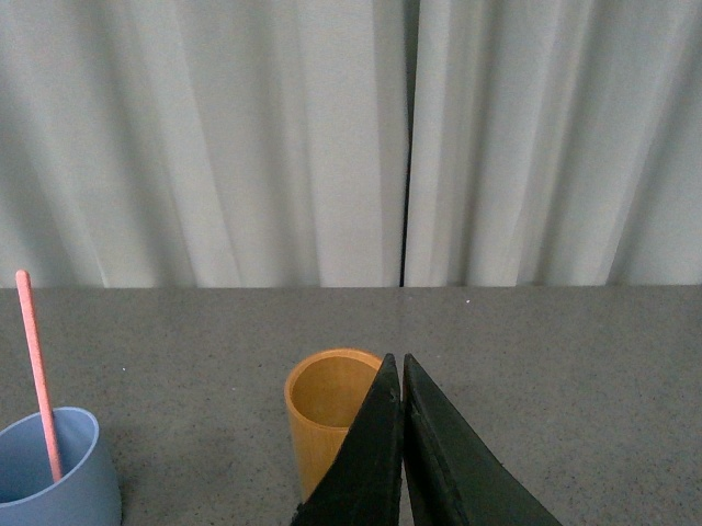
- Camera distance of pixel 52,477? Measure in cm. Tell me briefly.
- The estimated depth of pixel 52,477 from the camera is 33.2 cm.
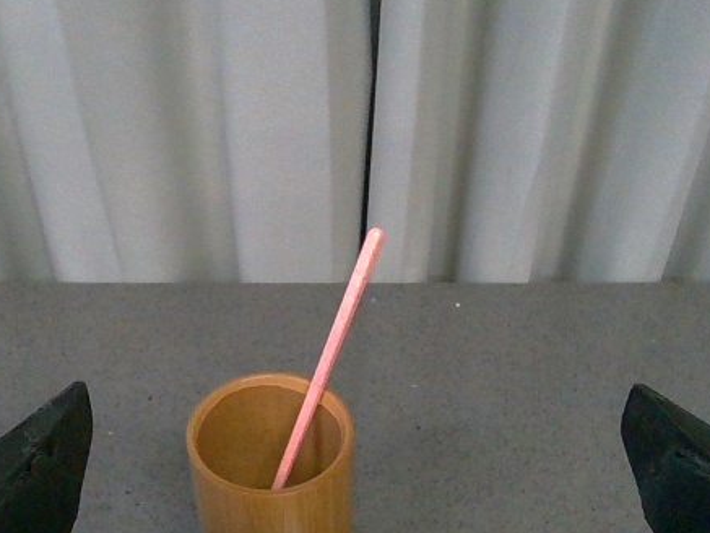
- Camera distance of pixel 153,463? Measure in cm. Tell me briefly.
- The estimated depth of pixel 153,463 from the camera is 44.8 cm.
